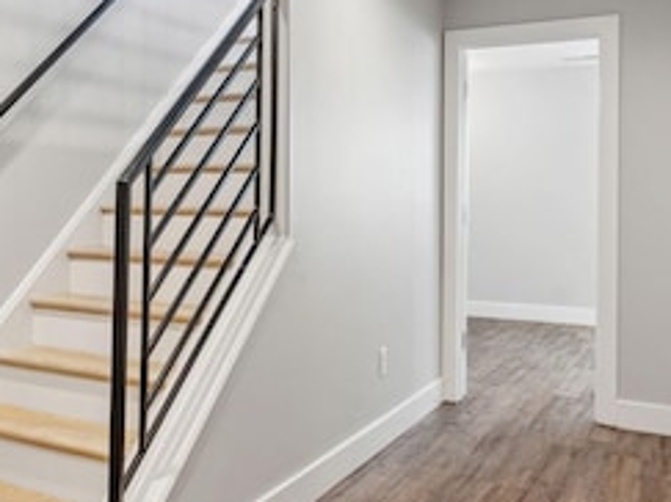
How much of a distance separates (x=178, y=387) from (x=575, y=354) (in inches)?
195

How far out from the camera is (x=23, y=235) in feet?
10.0

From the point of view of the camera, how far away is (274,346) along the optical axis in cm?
296

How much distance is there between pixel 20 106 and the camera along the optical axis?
9.80ft

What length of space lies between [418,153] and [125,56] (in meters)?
1.67

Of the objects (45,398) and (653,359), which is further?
(653,359)

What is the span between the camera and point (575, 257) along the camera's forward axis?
8596 millimetres

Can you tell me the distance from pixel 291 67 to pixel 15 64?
103cm

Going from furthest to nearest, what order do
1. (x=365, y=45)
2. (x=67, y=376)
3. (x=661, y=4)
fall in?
(x=661, y=4), (x=365, y=45), (x=67, y=376)

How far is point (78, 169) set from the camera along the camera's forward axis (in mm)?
3351

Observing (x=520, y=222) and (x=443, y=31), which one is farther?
(x=520, y=222)

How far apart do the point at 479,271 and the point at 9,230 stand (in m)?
6.47

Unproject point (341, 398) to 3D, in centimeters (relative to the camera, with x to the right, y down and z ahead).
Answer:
(0, 61, 358)

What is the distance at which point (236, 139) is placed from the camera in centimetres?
384

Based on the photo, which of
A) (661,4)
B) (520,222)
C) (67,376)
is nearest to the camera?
(67,376)

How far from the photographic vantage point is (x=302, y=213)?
317 centimetres

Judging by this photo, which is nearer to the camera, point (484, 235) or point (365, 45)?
point (365, 45)

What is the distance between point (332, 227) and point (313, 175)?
28 cm

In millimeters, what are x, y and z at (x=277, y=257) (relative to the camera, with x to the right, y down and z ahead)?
(-218, 22, 2992)

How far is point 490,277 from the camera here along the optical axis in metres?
8.89

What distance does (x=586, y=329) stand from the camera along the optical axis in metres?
8.20

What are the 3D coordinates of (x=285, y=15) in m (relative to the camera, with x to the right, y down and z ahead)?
(-0.19, -0.86, 3.03)

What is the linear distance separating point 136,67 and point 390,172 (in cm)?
131
